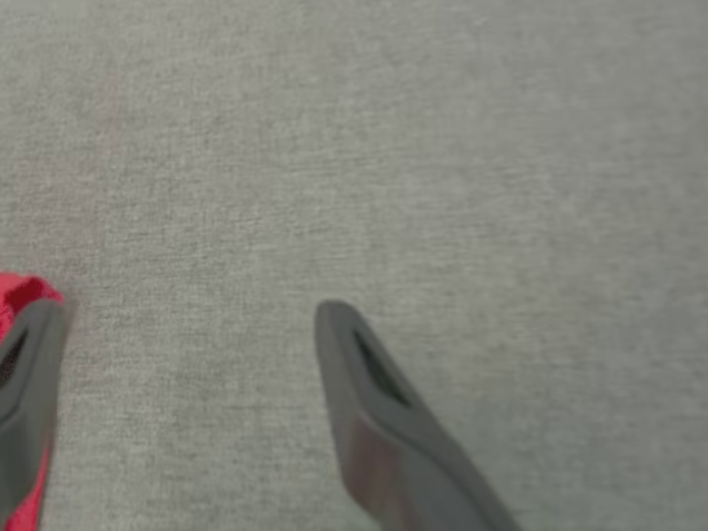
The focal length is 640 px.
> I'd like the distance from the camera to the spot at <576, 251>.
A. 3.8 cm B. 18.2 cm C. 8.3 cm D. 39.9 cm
B
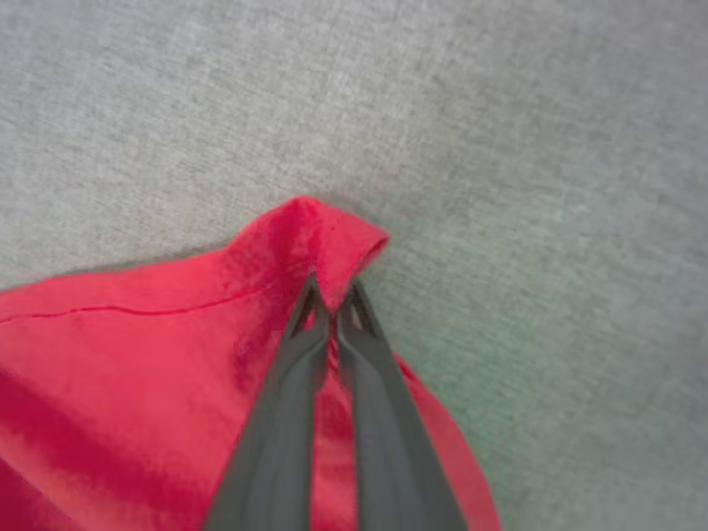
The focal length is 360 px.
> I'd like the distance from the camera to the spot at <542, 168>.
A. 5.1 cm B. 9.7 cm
B
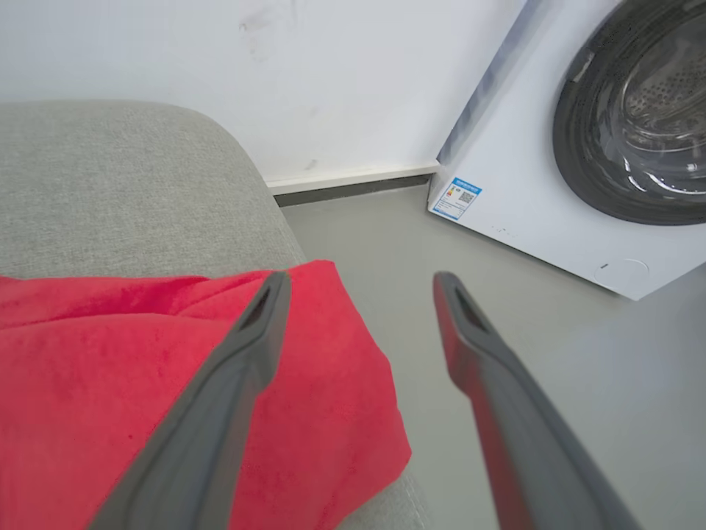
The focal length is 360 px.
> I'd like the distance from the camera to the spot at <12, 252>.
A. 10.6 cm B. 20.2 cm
B
